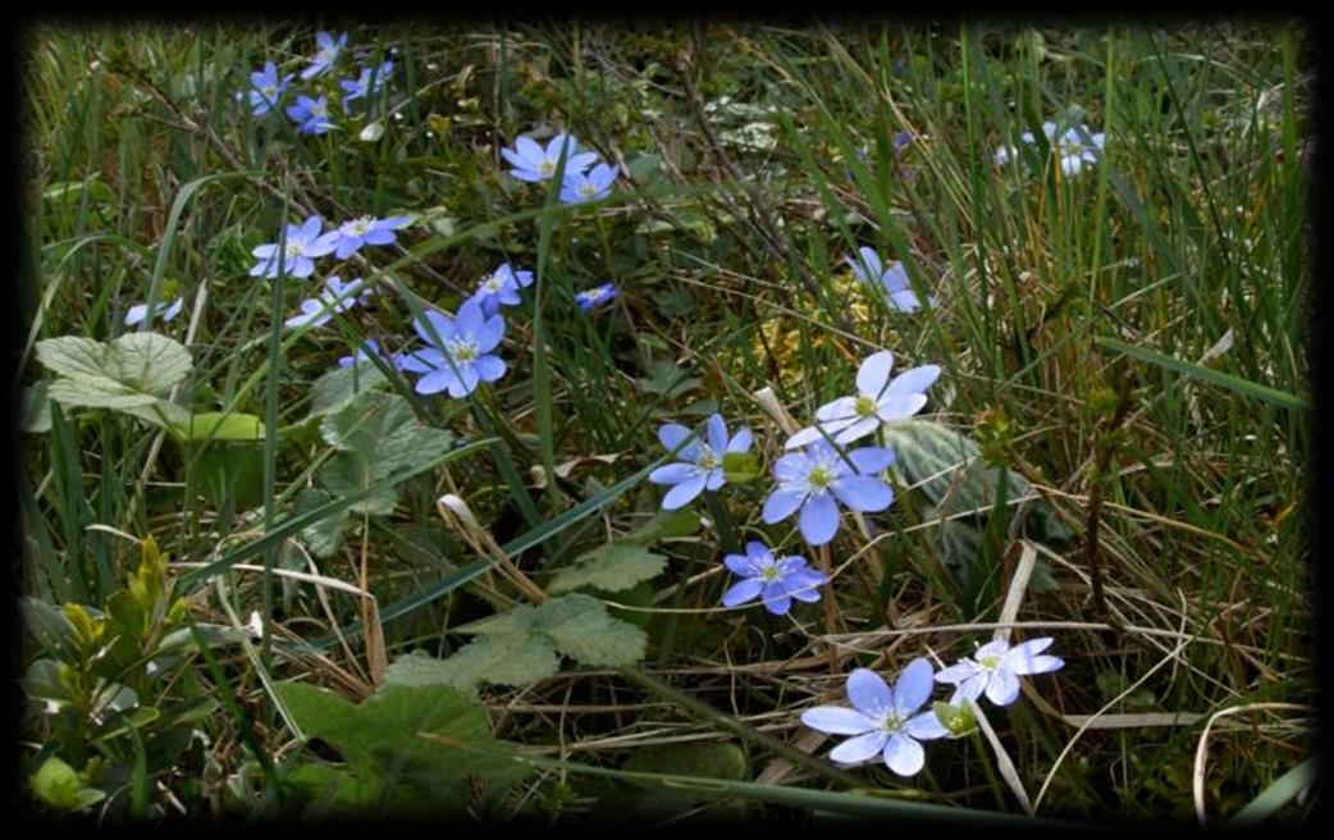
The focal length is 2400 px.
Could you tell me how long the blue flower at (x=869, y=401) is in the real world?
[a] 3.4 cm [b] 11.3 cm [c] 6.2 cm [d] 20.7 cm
[a] 3.4 cm

